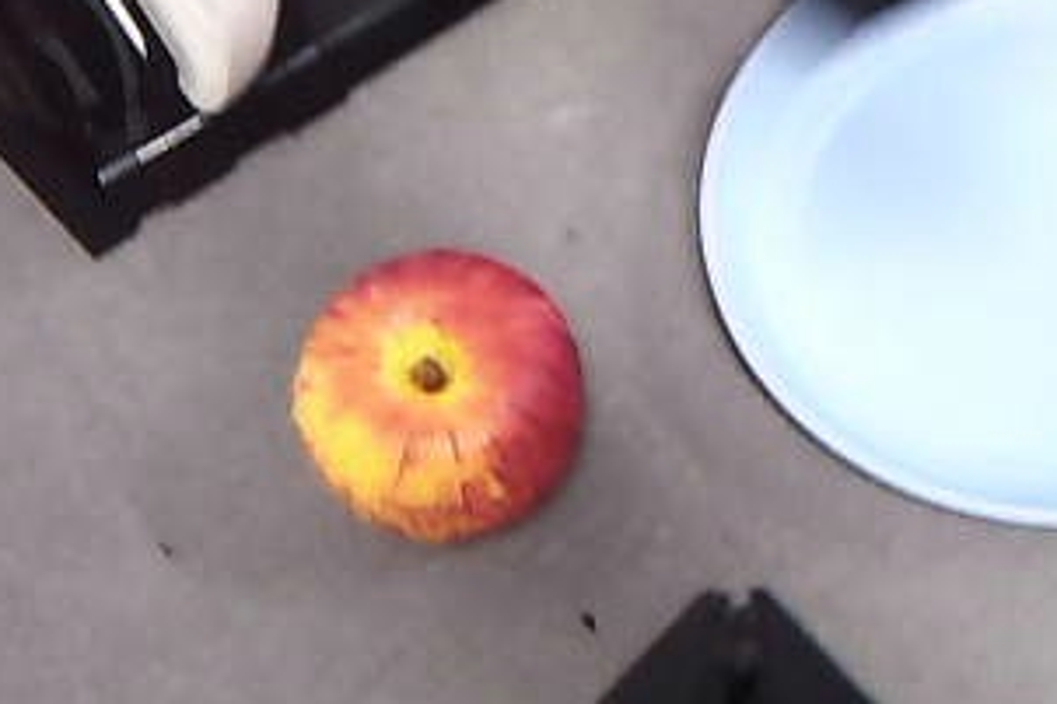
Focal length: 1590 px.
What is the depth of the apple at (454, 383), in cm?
42.7
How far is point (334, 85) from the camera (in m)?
0.510
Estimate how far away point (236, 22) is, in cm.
42.9
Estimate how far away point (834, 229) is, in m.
0.465
